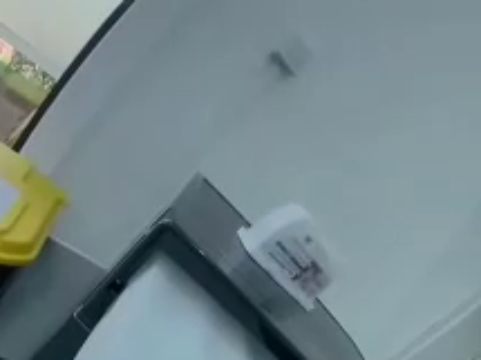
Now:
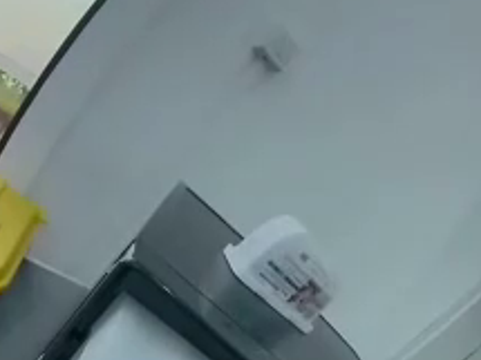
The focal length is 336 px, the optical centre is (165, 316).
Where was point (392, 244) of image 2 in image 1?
[394, 246]
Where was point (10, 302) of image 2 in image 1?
[29, 280]
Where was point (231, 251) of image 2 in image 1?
[243, 232]
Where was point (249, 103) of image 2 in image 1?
[264, 104]
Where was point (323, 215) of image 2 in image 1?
[329, 213]
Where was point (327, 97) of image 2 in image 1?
[338, 101]
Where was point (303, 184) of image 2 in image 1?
[311, 182]
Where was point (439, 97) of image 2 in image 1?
[445, 106]
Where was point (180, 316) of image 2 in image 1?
[205, 271]
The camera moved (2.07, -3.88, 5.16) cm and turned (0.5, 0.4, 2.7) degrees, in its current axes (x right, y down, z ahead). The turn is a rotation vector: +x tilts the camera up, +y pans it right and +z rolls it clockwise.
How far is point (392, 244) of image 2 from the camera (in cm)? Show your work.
In image 1: (394, 246)
Lens distortion: too large to triangulate
Depth ≈ 120.9 cm
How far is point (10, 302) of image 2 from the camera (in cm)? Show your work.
In image 1: (29, 280)
Lens distortion: too large to triangulate
Depth ≈ 77.7 cm
